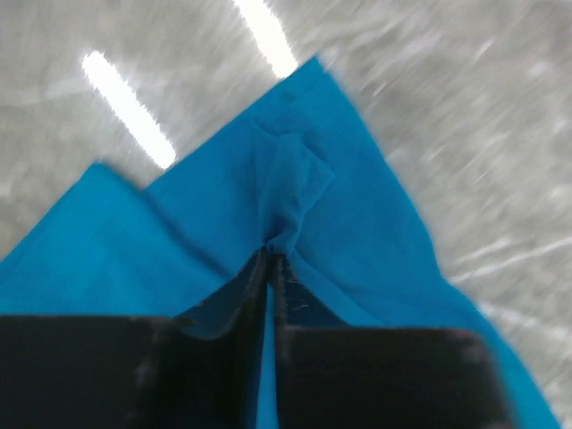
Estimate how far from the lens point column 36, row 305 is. 17.1 cm.
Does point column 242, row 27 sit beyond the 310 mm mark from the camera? No.
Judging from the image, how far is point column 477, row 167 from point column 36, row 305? 23.0 cm.
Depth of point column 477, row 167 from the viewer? 17.4 cm.
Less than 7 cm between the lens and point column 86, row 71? No.
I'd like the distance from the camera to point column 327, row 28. 14.7 cm.
